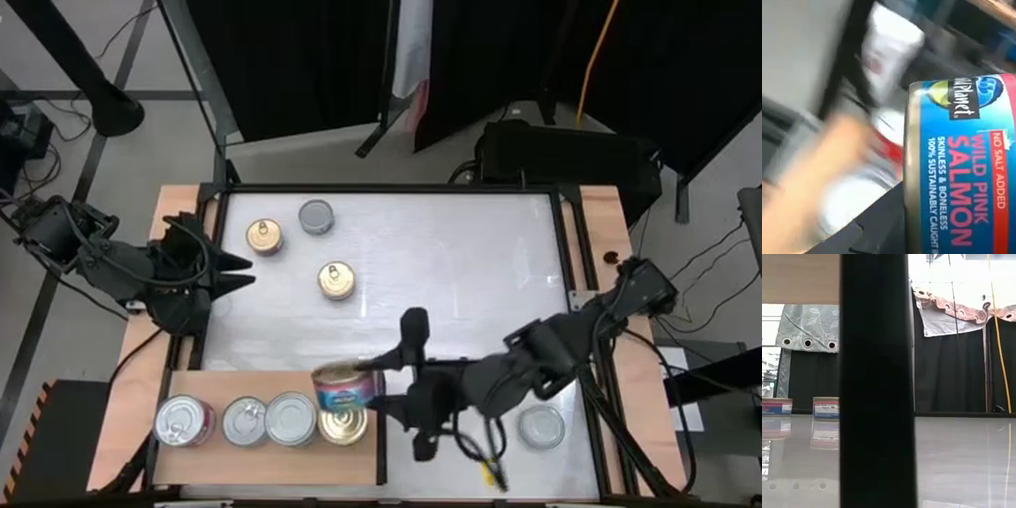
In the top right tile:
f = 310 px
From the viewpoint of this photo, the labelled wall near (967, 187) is 8.0 cm away.
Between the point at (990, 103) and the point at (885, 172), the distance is 35.6 cm.
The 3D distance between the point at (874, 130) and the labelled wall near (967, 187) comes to 38.2 cm.
